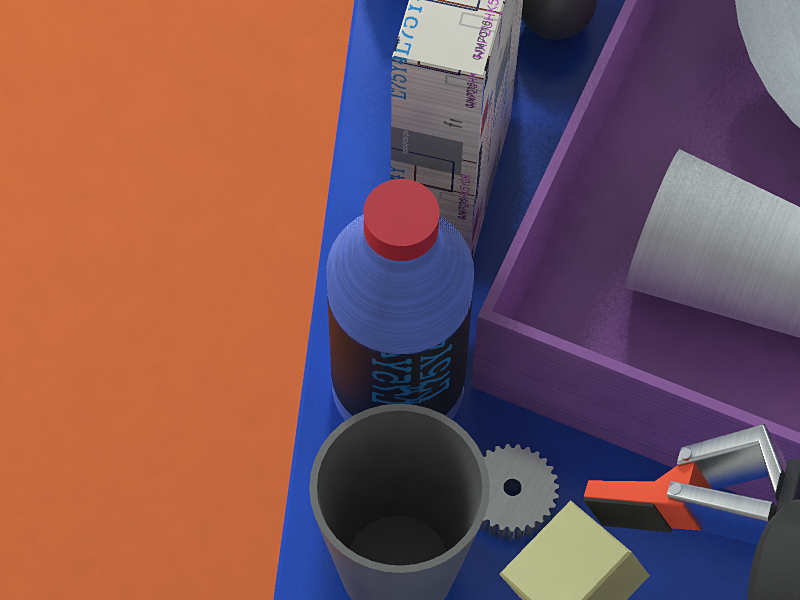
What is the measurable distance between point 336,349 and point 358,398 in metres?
0.03

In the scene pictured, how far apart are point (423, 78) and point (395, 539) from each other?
215 mm

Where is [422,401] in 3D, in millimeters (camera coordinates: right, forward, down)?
(10, 944, 44)

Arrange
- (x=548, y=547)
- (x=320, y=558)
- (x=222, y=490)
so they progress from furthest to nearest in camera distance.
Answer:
(x=222, y=490), (x=320, y=558), (x=548, y=547)

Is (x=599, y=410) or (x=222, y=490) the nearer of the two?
(x=599, y=410)

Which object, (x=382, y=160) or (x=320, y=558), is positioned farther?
(x=382, y=160)

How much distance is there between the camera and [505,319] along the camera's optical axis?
3.051 feet

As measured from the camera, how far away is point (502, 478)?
3.160ft

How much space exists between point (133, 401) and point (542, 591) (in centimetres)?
115.6

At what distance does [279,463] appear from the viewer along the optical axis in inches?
74.84

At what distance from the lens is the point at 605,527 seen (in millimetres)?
968

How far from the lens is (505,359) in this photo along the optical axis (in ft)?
3.14

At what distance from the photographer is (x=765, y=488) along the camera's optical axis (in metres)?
0.96

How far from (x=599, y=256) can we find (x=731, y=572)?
16.5 cm

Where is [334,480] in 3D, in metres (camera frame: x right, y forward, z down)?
(-0.027, 0.902, 0.075)

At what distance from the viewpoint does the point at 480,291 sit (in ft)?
3.35

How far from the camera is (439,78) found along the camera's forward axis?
870 mm
